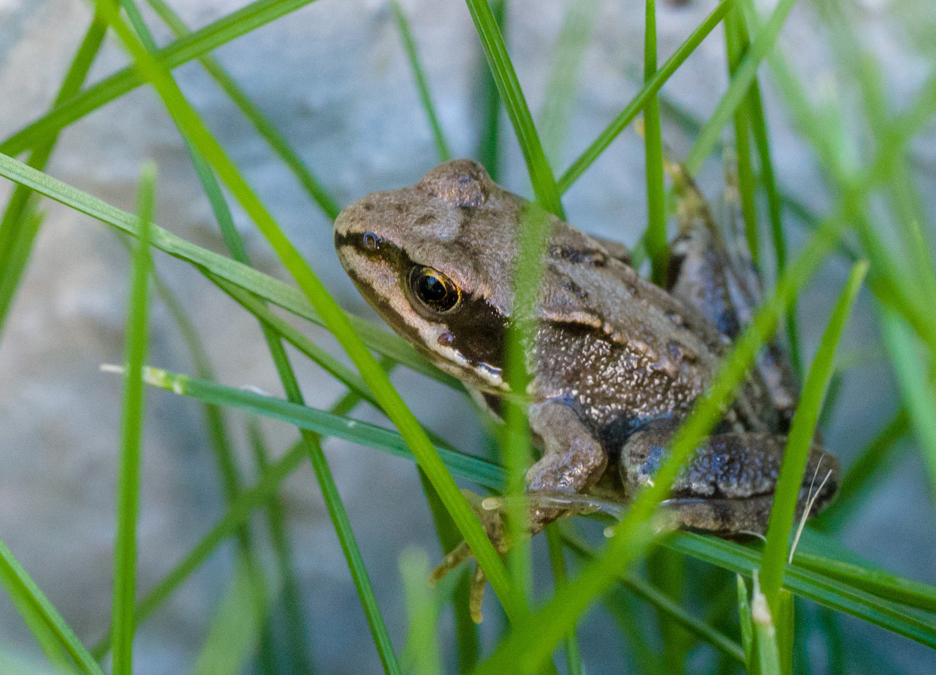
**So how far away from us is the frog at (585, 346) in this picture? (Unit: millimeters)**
61

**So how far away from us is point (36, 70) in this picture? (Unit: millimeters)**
74

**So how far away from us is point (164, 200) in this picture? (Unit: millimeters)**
78

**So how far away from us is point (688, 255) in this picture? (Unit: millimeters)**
71

